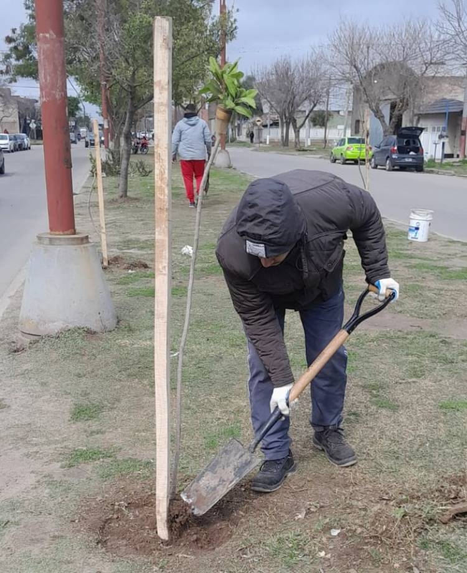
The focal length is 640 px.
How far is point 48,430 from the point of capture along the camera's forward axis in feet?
11.8

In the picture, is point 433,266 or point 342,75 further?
point 342,75

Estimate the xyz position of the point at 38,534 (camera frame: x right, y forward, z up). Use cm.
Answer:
(-82, 268, -104)

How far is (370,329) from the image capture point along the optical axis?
5297mm

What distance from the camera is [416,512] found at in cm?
270

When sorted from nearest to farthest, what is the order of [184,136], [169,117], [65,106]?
[169,117]
[65,106]
[184,136]

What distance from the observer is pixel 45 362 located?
4488mm

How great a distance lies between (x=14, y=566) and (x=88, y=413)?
1.33 metres

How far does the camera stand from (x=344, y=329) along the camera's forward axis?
9.34 ft

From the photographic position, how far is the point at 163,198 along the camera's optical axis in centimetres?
236

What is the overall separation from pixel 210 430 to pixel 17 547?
1.24 metres

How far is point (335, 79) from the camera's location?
40875 millimetres

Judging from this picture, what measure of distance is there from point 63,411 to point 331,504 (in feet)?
5.72

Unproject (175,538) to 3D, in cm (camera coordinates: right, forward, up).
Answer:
(-25, 271, -107)

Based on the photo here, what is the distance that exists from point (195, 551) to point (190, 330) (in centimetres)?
271

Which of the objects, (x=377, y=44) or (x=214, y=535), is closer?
(x=214, y=535)

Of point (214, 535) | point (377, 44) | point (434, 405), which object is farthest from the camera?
point (377, 44)

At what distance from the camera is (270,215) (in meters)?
2.24

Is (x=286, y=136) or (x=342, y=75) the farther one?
(x=286, y=136)

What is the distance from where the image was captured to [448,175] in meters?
24.3

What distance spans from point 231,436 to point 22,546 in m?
1.24

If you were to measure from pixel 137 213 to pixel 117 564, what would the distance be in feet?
32.8

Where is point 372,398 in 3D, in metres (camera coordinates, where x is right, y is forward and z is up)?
(0.86, 3.95, -0.69)
